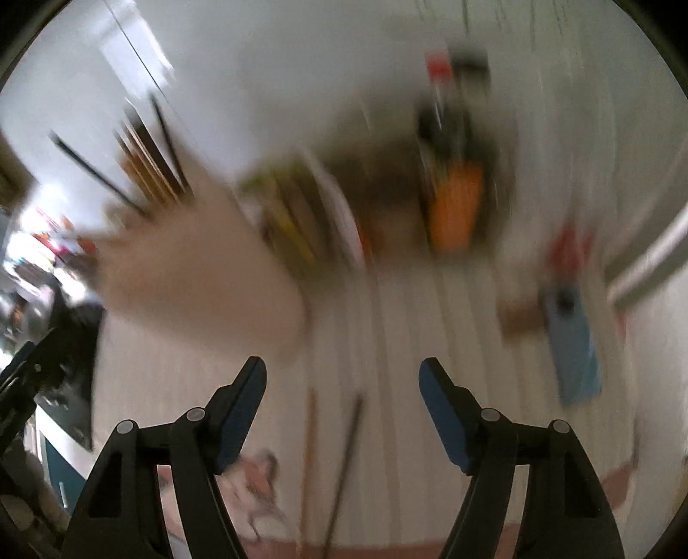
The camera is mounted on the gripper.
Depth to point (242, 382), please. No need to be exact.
9 centimetres.
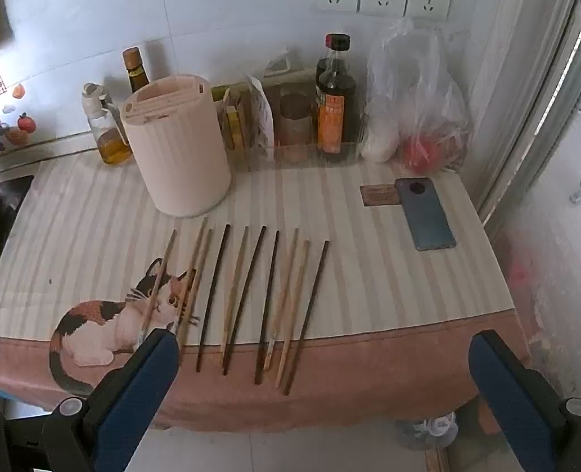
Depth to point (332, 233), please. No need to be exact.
53 centimetres.
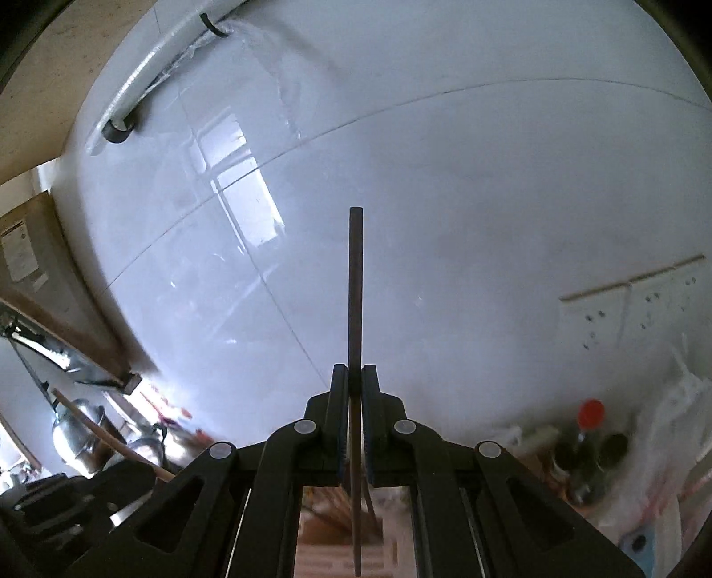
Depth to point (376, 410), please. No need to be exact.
9 centimetres.
